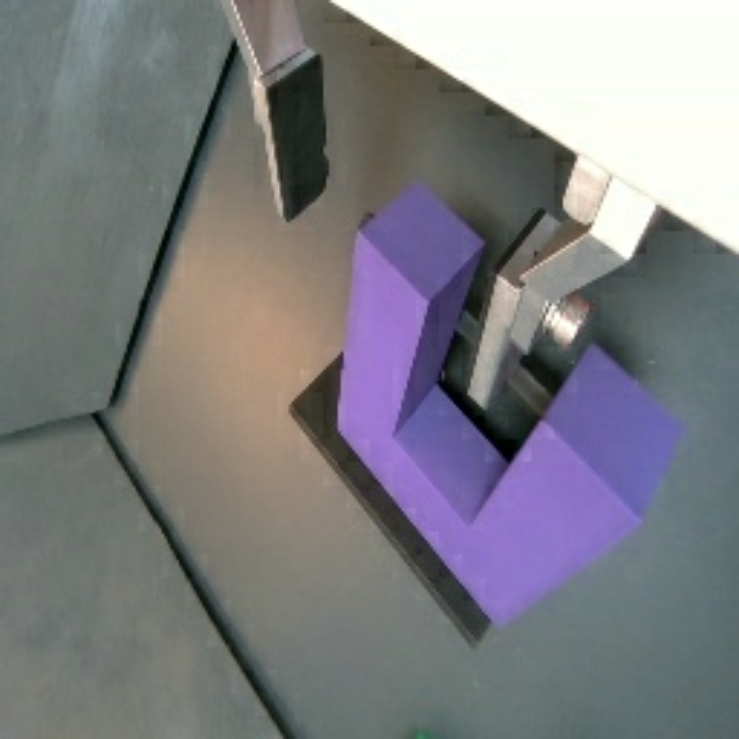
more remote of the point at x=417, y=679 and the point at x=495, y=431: The point at x=417, y=679.
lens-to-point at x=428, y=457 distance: 7.3 in.
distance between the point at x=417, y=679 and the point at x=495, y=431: 4.5 in.
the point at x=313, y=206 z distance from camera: 10.2 in.
